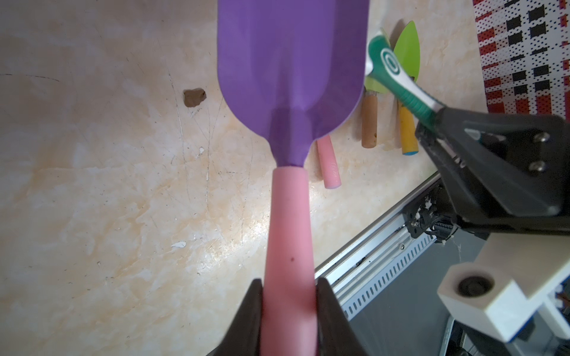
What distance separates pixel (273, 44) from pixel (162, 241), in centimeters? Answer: about 26.2 centimeters
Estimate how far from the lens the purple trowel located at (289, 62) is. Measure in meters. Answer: about 0.096 meters
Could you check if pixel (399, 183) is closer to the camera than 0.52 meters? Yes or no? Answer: yes
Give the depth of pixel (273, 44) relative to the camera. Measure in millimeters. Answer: about 94 millimeters
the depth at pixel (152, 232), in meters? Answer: about 0.251 meters
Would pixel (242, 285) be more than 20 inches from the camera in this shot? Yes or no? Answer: no
